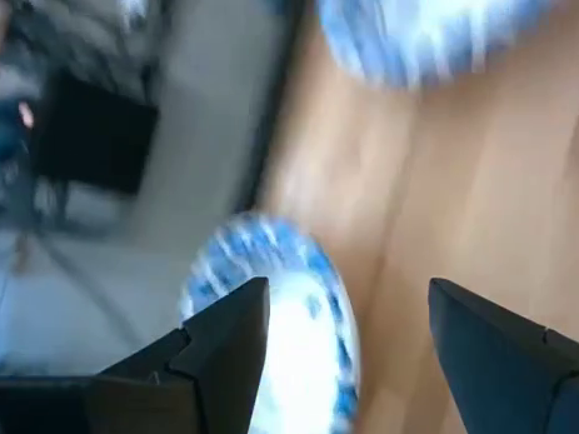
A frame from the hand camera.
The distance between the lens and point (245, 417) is 8.5 cm.
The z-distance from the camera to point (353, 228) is 32.9 cm.
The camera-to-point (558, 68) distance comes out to 23.8 cm.
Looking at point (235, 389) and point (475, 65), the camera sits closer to point (235, 389).
